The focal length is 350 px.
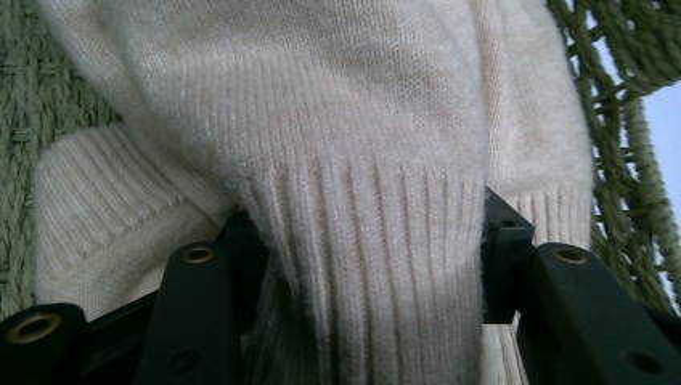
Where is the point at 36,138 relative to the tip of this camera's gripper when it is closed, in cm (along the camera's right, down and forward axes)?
(-11.7, -2.5, 0.9)

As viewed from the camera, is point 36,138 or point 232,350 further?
point 36,138

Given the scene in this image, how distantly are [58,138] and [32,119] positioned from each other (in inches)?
0.46

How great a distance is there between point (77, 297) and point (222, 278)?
0.048 m

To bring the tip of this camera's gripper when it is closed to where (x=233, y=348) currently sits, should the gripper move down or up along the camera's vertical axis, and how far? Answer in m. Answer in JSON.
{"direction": "down", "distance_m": 0.017}

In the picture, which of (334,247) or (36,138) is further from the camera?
(36,138)

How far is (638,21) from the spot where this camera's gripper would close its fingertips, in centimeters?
11.9

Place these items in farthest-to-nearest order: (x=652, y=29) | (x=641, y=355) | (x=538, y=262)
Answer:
1. (x=652, y=29)
2. (x=538, y=262)
3. (x=641, y=355)

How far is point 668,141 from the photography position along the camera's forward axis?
0.231 meters

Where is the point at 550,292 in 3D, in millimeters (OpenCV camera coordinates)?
(40, 19, 65)

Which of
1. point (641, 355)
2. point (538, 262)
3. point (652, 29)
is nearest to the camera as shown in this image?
point (641, 355)

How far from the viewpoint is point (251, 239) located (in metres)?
0.077

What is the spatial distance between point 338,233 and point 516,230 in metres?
0.041

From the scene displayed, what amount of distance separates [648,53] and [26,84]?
222mm

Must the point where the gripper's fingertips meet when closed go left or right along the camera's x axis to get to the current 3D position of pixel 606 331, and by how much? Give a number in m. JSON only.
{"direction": "right", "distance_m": 0.031}

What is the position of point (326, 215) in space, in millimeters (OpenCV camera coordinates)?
(-2, 5, 68)

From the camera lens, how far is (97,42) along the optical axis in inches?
3.70

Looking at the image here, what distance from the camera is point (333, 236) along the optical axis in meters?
0.067

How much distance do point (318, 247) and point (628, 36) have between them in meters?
0.143

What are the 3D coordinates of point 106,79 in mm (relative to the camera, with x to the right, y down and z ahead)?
(-63, -31, 93)

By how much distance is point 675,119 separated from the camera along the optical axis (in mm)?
238

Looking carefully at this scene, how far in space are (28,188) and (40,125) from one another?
0.077ft

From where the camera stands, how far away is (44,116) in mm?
124

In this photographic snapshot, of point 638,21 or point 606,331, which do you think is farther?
point 638,21

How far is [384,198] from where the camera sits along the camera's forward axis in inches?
2.73

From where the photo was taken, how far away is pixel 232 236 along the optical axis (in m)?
0.078

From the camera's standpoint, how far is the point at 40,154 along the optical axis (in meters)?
0.119
